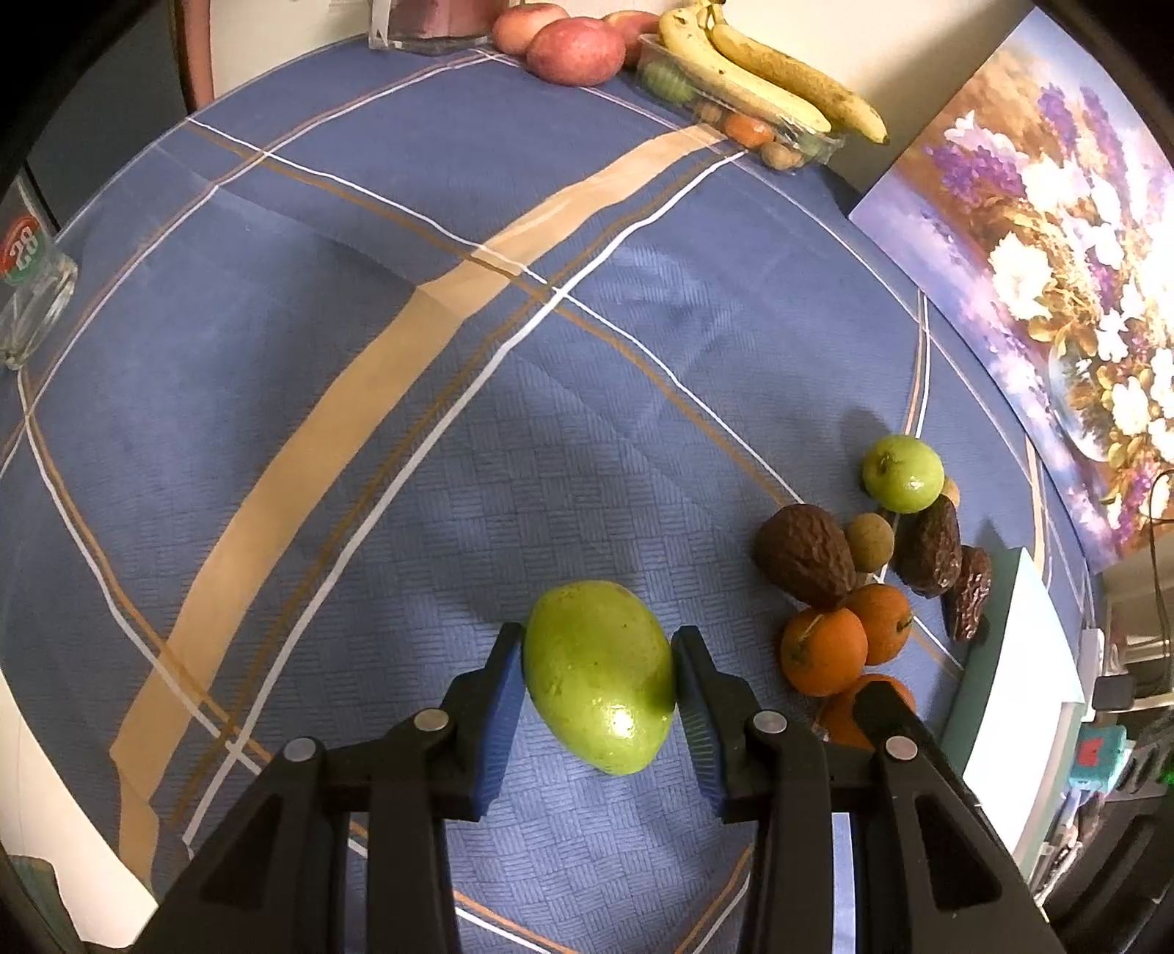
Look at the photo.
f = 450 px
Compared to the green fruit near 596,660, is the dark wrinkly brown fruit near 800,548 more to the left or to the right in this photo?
right
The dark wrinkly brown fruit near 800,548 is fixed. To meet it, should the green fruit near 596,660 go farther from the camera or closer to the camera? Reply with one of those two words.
farther
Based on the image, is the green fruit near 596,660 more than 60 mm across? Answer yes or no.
No
